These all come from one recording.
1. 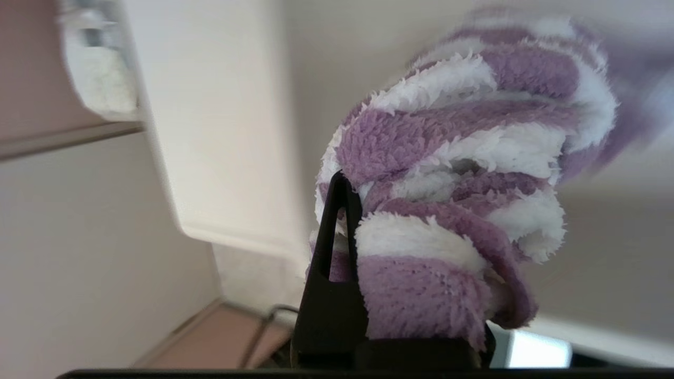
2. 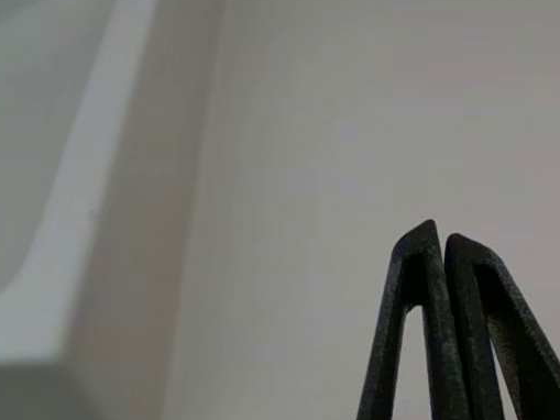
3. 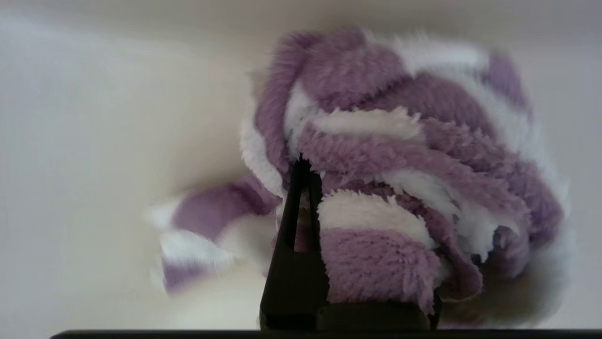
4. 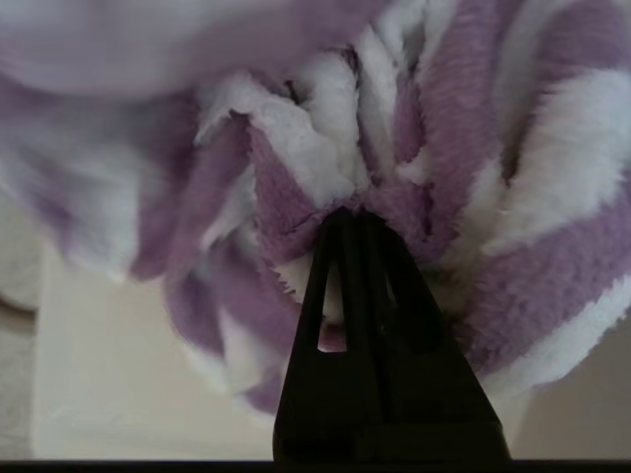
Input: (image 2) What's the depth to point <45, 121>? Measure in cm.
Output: approx. 38.6 cm
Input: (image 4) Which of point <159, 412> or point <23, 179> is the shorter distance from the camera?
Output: point <23, 179>
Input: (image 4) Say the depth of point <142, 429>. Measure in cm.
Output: approx. 18.3 cm
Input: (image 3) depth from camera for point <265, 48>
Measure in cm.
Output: approx. 16.3 cm
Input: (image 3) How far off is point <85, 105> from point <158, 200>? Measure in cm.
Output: approx. 7.1 cm
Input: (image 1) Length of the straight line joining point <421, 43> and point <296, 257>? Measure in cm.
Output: approx. 22.7 cm
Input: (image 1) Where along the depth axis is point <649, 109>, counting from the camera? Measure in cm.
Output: approx. 21.8 cm
